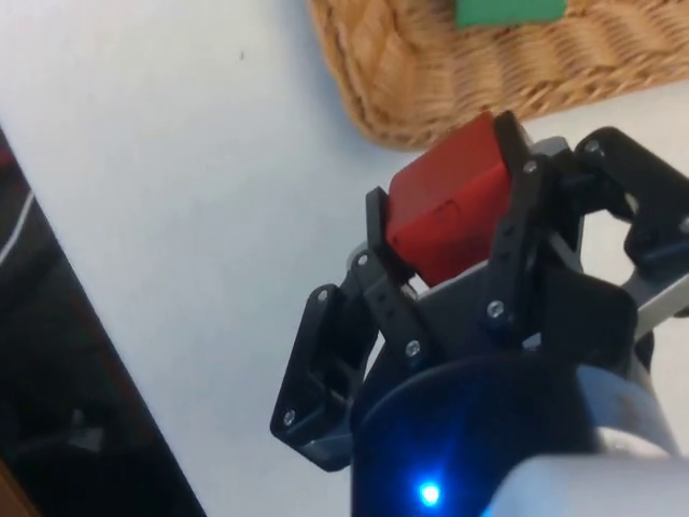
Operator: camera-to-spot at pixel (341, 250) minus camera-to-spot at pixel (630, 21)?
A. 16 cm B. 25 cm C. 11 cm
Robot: C
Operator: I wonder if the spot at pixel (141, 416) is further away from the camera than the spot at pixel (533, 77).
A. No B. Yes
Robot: B
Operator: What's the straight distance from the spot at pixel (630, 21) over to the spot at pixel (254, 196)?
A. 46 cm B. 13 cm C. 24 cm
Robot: C
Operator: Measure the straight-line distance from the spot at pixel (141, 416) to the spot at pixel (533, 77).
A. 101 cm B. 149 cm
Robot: B
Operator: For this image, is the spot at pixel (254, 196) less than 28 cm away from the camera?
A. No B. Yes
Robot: A
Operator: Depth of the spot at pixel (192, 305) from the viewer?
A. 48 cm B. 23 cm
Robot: A
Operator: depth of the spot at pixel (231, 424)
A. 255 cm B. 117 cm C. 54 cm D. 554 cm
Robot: C
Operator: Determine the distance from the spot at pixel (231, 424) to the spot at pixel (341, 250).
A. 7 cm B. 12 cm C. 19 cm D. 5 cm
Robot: C
